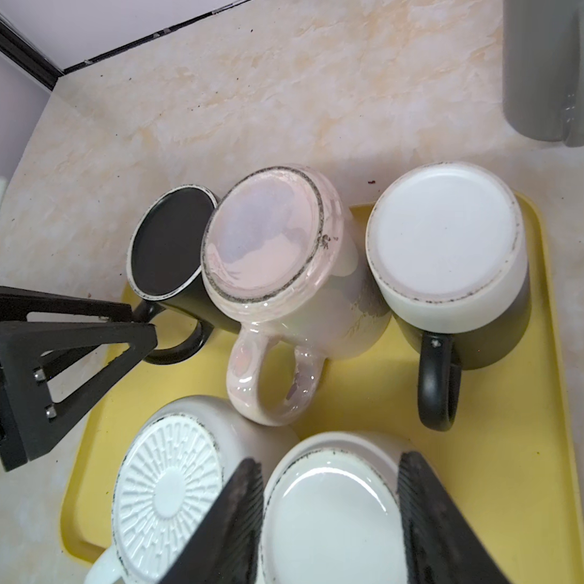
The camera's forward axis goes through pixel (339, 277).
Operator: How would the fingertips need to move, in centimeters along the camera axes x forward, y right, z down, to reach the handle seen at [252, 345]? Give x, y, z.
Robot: (9.0, -3.8, -1.4)
